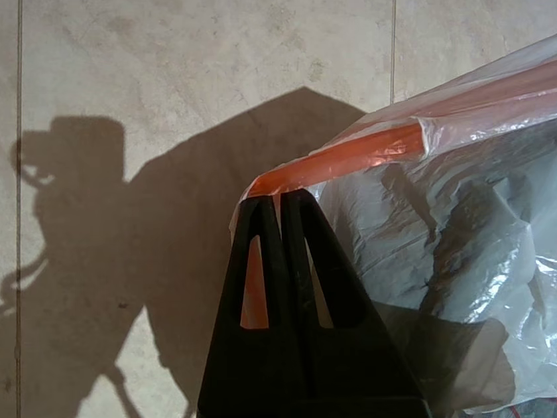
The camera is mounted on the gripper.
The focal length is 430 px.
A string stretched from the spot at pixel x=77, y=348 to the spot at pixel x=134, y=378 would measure 51 mm.
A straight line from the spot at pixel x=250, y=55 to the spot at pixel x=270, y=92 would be 33 mm long.
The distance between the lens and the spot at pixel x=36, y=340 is 312 mm.
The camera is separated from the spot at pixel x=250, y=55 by 352 mm.
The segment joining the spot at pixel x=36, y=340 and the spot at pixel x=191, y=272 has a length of 129 mm.
